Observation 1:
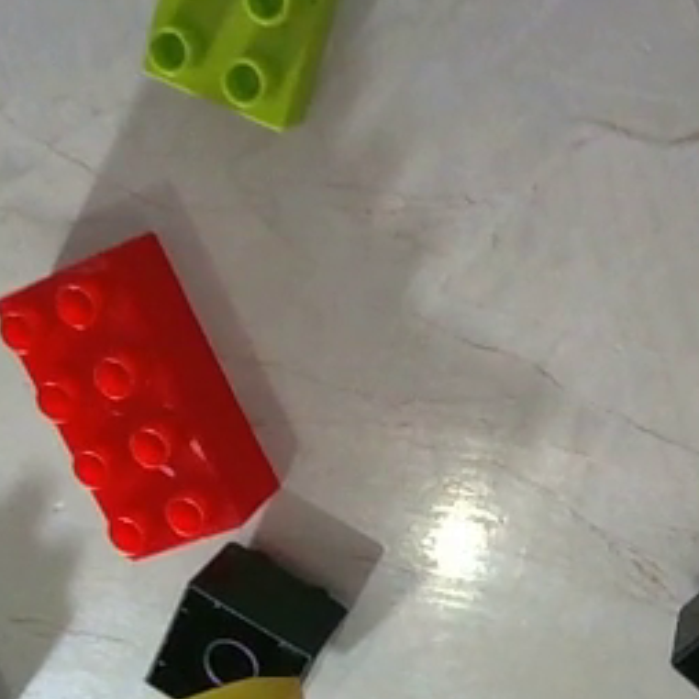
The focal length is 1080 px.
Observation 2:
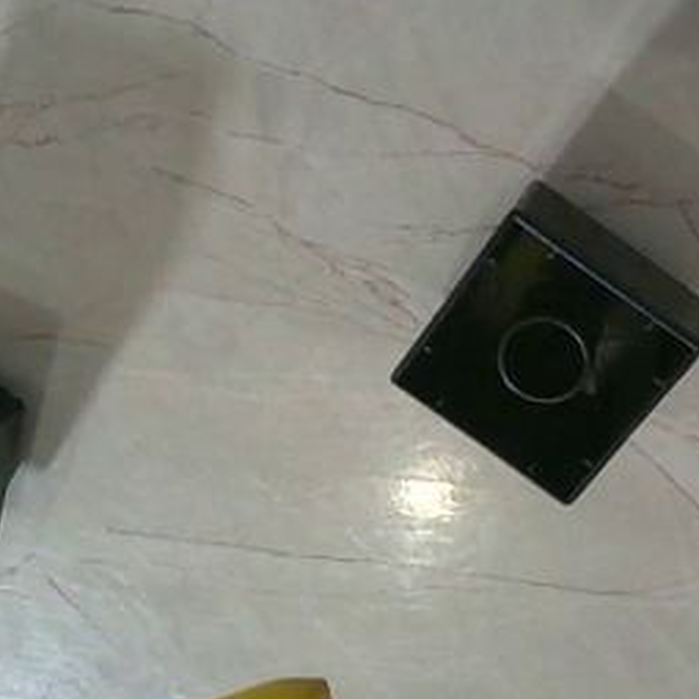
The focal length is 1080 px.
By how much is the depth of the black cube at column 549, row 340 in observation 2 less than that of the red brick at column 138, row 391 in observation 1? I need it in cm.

7.2 cm.

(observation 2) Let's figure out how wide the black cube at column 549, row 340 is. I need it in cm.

3.1 cm.

